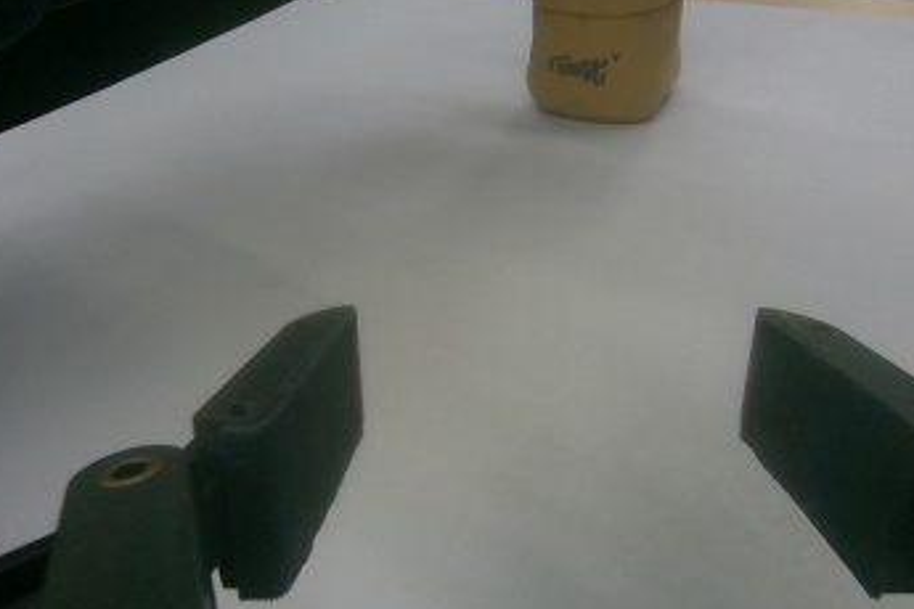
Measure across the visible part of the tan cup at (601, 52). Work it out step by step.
True size ≈ 7.7 cm
Edges: (531, 52), (679, 52)
Size in pixels = 679 − 531 = 148 px
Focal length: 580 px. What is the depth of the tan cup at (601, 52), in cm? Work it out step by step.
Depth = focal length × true size ÷ size in pixels = 580 × 7.7 ÷ 148 = 30.2 cm
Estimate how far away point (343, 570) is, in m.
0.159
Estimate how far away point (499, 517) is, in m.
0.164
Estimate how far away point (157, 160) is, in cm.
35.7
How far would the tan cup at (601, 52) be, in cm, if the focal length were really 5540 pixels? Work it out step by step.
Depth = focal length × true size ÷ size in pixels = 5540 × 7.7 ÷ 148 = 288.2 cm
